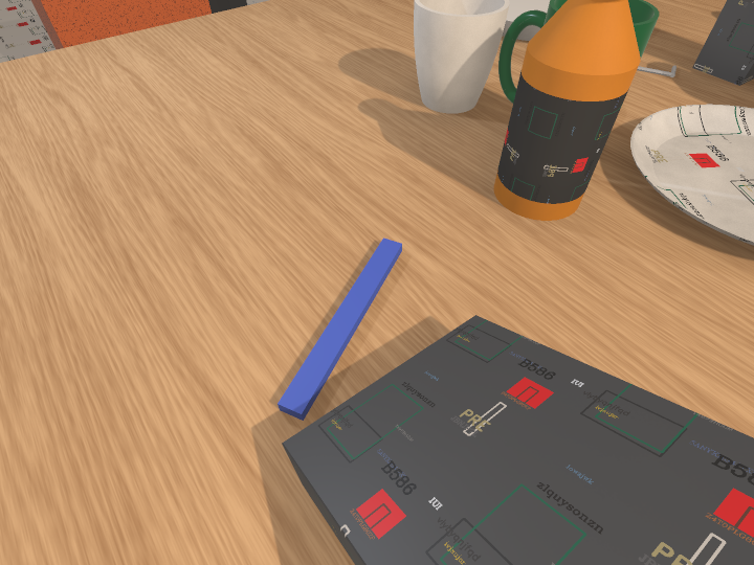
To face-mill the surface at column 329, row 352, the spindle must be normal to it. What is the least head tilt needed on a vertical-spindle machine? 1 deg
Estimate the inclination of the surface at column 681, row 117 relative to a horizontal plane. 34 deg
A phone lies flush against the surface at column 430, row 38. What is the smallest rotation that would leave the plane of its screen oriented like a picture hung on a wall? 4 deg
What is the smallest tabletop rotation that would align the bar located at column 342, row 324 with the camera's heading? 24 deg
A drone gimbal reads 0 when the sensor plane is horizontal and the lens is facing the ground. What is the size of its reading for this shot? 41 deg
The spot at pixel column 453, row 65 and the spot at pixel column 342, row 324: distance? 25 centimetres
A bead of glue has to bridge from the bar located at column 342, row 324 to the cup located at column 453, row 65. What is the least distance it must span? 18 centimetres
